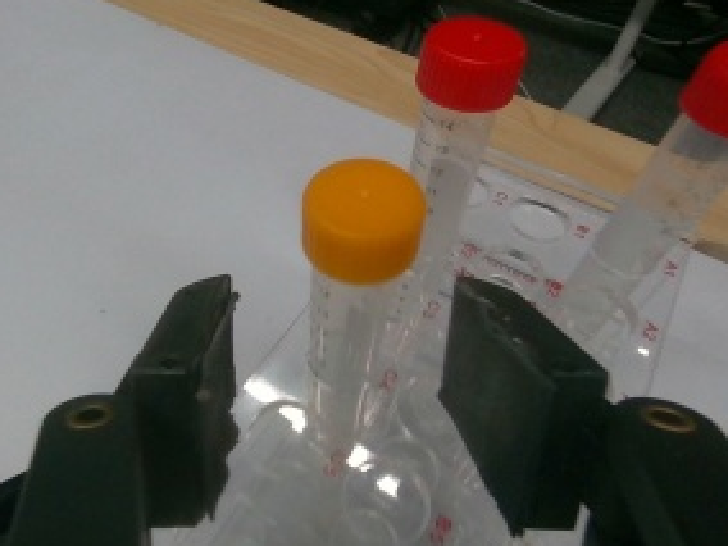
Side to side, the width of the cap at x=365, y=203 is about nineteen millimetres.
